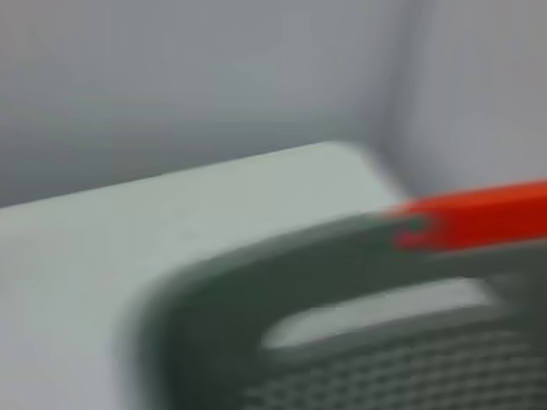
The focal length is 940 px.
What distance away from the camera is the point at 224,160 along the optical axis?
0.78 metres

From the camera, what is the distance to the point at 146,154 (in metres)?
0.74

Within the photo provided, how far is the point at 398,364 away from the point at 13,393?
0.803 feet

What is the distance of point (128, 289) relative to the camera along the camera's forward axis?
0.61 meters

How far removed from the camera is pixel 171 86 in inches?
27.94

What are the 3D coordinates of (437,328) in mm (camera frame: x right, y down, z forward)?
(71, 53, 410)

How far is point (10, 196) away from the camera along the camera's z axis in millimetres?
719

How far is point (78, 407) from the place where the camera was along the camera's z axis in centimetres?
53.3

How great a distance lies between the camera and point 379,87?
0.78 m

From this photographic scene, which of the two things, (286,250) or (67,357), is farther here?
(67,357)

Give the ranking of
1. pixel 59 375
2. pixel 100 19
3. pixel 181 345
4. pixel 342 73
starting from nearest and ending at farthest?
1. pixel 181 345
2. pixel 59 375
3. pixel 100 19
4. pixel 342 73

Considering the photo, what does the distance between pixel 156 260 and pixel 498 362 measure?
27.7cm

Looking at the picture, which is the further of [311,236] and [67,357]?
[67,357]

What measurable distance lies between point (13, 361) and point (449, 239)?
0.30m

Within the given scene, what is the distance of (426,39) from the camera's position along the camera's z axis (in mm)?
730

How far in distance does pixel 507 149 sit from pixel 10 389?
374 mm

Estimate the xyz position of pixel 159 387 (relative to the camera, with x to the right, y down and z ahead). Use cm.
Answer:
(-3.7, 6.0, 30.4)

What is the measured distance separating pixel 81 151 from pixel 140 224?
0.09 meters

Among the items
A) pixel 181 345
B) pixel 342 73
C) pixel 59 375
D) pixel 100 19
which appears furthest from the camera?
pixel 342 73

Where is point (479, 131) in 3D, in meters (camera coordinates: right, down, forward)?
(0.150, -0.054, 0.703)

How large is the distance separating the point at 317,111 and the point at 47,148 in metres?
0.22

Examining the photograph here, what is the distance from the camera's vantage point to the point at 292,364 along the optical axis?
0.39 m

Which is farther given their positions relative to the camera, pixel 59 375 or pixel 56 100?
pixel 56 100
